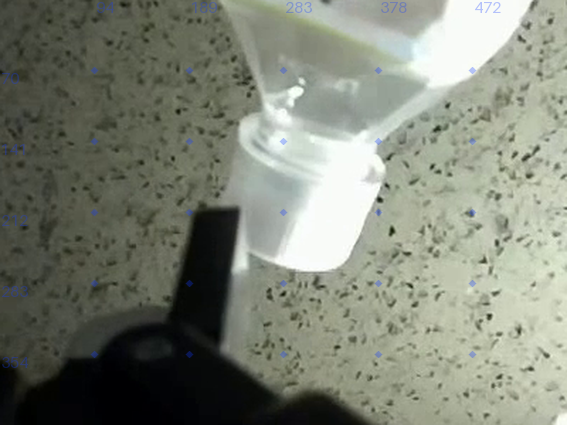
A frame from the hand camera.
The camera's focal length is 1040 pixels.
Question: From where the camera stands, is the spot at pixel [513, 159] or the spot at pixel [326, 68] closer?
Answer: the spot at pixel [326, 68]

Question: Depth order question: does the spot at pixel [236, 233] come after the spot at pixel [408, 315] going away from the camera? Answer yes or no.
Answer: no

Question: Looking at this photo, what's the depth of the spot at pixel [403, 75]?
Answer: 0.184 meters

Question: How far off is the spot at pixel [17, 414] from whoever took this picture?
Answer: 0.110 meters

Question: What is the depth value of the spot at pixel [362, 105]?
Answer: 0.194 meters

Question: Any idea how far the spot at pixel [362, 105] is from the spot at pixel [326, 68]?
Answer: 0.010 meters

